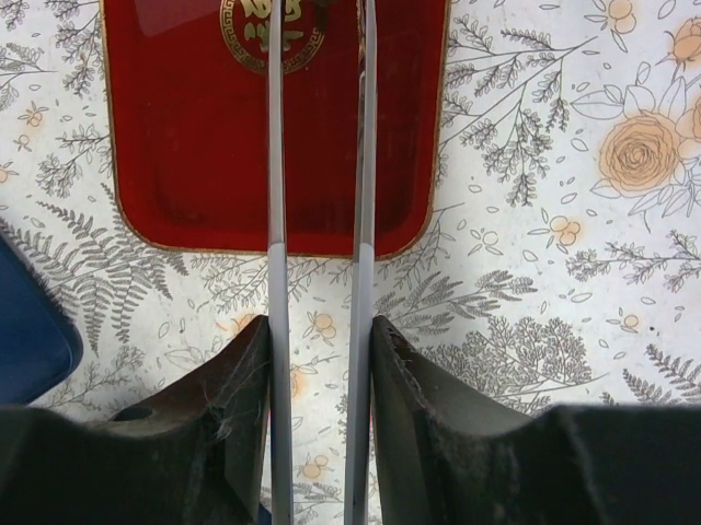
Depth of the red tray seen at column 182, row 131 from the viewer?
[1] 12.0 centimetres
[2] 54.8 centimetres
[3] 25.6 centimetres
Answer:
3
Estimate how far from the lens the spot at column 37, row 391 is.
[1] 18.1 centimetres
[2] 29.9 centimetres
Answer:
2
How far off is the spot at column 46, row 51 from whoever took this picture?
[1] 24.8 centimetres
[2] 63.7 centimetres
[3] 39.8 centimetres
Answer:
1
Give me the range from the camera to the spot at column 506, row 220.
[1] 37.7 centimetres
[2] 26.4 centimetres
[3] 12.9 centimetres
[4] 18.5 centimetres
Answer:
2
